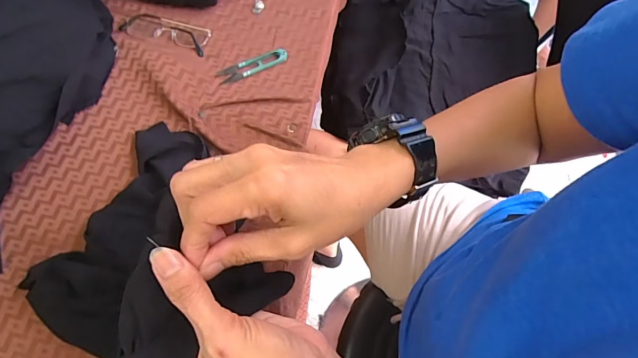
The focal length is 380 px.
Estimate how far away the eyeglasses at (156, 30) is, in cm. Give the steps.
Opposite edges: (125, 20), (206, 44)
True span: about 12.1 cm
Apparent span = sqrt((206 - 125)^2 + (44 - 20)^2) = 84 px
Depth = focal length * true span / apparent span = 380 * 12.1 / 84 = 54.7 cm
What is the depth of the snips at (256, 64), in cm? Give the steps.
Opposite edges: (218, 77), (286, 50)
True span: about 10.2 cm
Apparent span = sqrt((286 - 218)^2 + (77 - 50)^2) = 73 px
Depth = focal length * true span / apparent span = 380 * 10.2 / 73 = 53.1 cm
